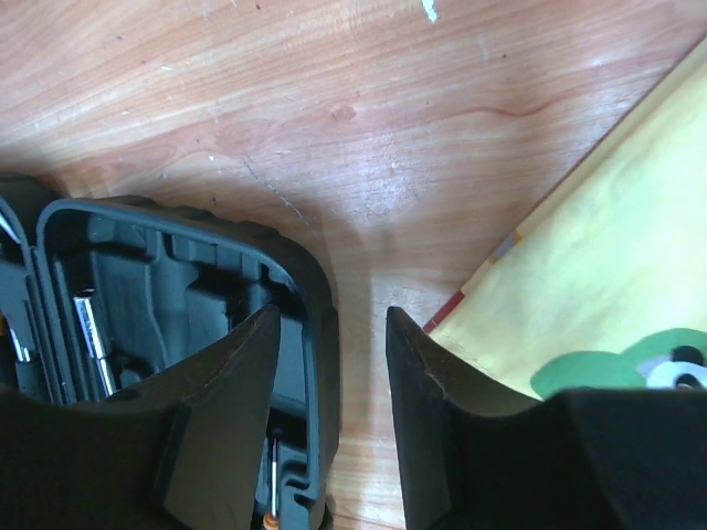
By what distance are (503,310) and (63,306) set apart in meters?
0.201

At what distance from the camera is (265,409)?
0.124 metres

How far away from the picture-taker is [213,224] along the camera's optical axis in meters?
0.165

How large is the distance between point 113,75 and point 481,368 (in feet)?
0.646

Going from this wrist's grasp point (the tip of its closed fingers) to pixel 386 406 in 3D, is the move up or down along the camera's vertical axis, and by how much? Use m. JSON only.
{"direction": "down", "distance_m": 0.044}

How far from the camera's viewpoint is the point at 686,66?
0.112 metres

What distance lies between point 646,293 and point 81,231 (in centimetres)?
23.2

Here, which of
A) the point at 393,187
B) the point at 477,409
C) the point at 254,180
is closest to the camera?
the point at 477,409

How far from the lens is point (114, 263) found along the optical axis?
0.206 metres

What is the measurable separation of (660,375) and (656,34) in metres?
0.100

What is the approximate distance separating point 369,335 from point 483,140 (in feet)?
0.290

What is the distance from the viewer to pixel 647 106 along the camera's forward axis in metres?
0.116

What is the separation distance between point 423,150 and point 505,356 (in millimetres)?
76

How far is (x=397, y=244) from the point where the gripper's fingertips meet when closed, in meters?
0.038

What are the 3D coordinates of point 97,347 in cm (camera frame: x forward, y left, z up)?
(20.4, 12.1, -4.1)

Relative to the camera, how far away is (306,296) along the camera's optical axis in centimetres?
15.0

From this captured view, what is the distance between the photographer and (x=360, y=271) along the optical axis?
0.172 meters

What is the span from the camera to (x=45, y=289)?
0.666ft

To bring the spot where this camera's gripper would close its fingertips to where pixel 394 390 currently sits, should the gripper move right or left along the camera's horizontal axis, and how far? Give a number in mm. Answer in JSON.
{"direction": "right", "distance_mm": 19}

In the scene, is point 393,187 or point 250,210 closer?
point 393,187

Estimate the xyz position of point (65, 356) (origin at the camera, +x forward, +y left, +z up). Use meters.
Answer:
(0.216, 0.144, -0.048)

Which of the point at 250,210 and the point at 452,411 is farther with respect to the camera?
the point at 250,210

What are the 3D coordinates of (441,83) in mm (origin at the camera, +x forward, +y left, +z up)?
(139, -29, 58)

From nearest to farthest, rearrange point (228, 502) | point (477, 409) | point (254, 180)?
point (477, 409), point (228, 502), point (254, 180)

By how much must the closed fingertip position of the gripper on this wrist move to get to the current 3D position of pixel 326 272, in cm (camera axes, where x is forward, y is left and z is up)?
(2.9, 0.3, 1.5)

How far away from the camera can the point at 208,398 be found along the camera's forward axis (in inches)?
2.94

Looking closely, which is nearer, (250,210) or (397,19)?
(397,19)
